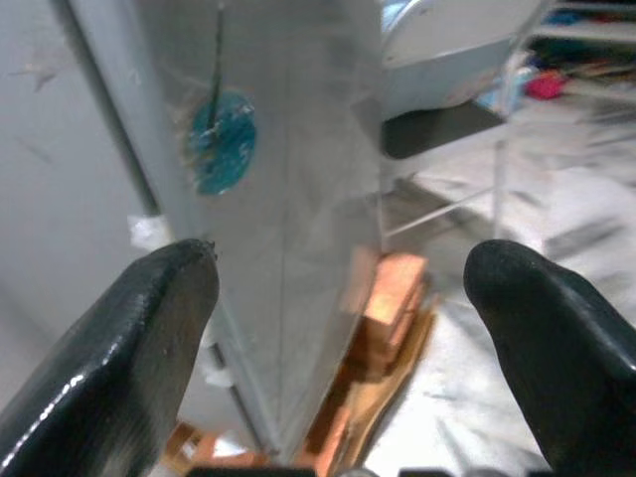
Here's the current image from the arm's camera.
Operator: Distance of the surface at (464, 342) from the lens? Roughly is fine.
Robot: about 37 inches
Operator: The surface at (351, 416) is how far from the camera? Roughly is fine.
Robot: about 31 inches
Operator: Which of the surface at (452, 117) and the surface at (201, 64) is at the greater distance from the camera?
Robot: the surface at (452, 117)
Operator: When you look at this photo, can you tell me which of the two, the surface at (287, 298) or the surface at (372, 462), is positioned farther away from the camera that took it?
Robot: the surface at (372, 462)
